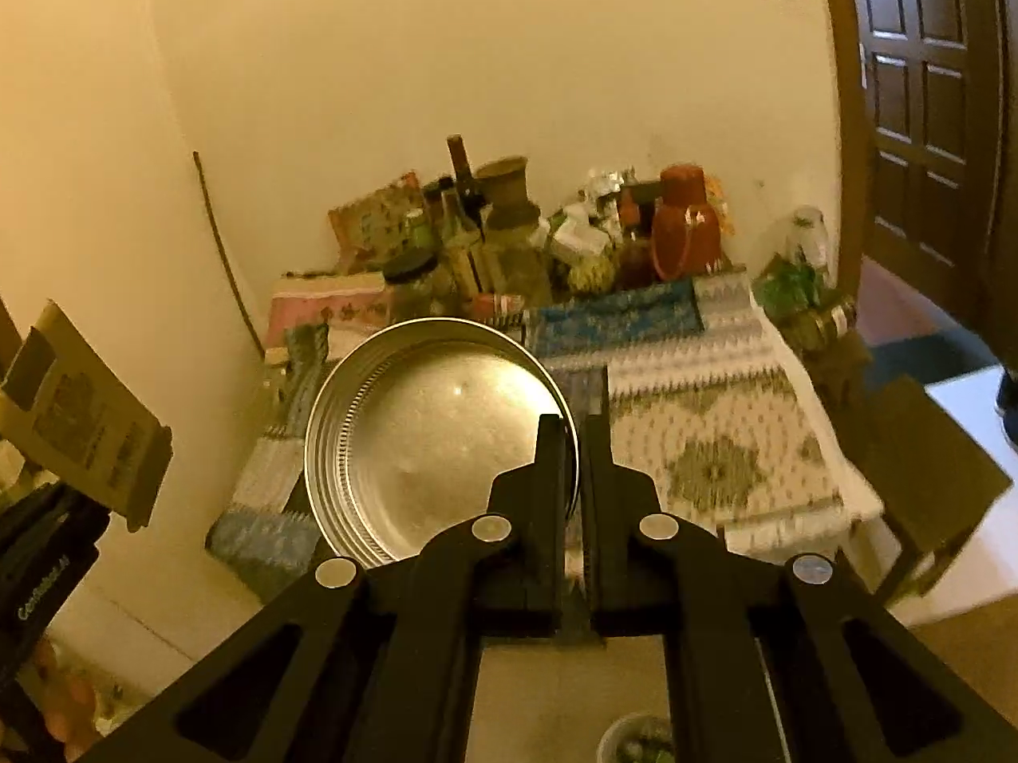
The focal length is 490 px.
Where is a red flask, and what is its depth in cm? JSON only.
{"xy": [684, 230], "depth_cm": 64.6}
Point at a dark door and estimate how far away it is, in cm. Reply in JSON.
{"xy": [928, 62], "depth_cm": 117.6}
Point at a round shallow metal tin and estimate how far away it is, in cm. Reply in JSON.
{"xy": [425, 445], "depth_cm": 14.0}
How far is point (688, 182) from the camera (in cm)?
63.1
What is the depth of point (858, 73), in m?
0.783
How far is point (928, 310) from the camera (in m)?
1.523
